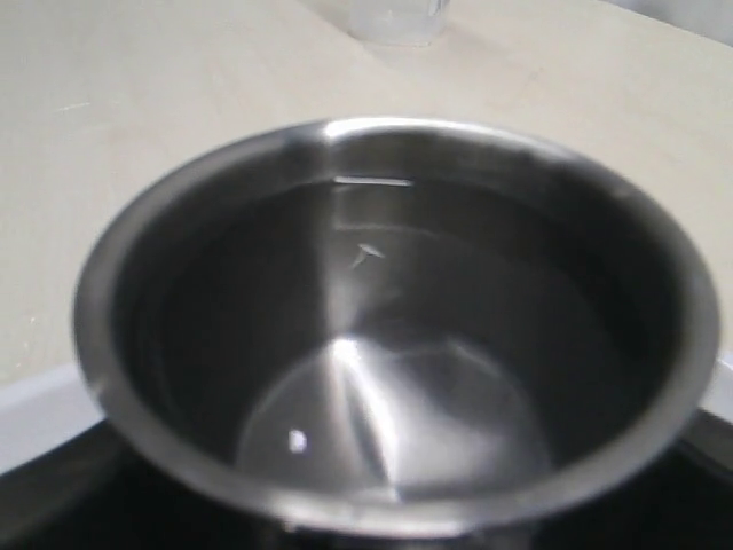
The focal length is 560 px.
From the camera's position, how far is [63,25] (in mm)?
388

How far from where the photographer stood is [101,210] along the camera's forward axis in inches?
8.65

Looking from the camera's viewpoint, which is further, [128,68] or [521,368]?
[128,68]

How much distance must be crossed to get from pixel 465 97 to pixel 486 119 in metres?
0.029

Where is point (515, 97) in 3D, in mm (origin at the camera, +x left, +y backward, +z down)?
(-85, -321, -87)

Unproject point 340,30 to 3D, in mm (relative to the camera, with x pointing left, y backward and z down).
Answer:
(18, -402, -157)

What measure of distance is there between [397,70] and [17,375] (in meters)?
0.266

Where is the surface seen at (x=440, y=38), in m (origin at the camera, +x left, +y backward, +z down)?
(-0.052, -0.397, -0.149)

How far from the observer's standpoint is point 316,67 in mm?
346

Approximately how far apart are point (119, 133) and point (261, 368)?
0.627 ft

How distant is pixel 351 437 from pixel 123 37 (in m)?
0.348

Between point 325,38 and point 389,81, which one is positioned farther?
point 325,38

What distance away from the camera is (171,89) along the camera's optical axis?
0.311 meters

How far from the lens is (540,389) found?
4.71 inches

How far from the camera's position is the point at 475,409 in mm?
124

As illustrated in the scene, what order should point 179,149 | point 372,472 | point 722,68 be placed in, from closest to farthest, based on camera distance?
point 372,472 < point 179,149 < point 722,68

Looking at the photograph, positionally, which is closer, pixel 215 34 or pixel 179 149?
pixel 179 149

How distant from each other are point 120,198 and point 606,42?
34.3 cm

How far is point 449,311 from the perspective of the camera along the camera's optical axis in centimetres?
13.2

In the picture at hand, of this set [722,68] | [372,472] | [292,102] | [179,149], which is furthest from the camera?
[722,68]

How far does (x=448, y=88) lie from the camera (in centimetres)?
32.8

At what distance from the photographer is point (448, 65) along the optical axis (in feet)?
1.166

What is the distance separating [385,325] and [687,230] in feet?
0.509
